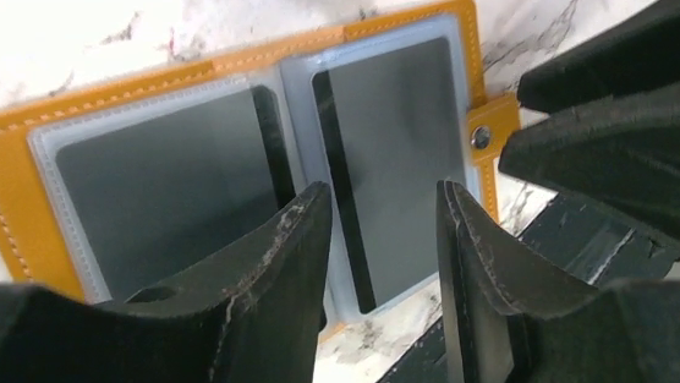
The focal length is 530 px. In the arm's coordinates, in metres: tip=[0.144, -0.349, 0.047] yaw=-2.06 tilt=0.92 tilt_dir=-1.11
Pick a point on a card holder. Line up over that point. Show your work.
Card holder: at (127, 171)
Spot straight below the gripper: (349, 178)
Offset right in the picture ≈ -0.059 m
Offset up in the picture ≈ 0.009 m
Picture right, in the arm's axes = (cos(yaw), sin(yaw)) = (cos(-2.06), sin(-2.06)) = (-0.470, -0.883)
Picture up, in the arm's axes = (-sin(yaw), cos(yaw)) = (0.883, -0.470)
Move = offset right × picture right + offset up × picture up = -0.059 × (-0.470, -0.883) + 0.009 × (0.883, -0.470) = (0.036, 0.048) m
New position = tip + move = (0.144, -0.349) + (0.036, 0.048) = (0.180, -0.301) m
Distance to move = √(0.036² + 0.048²) = 0.060 m
Lined up before moving (within 0.02 m)? 0.060 ≥ 0.02, so no
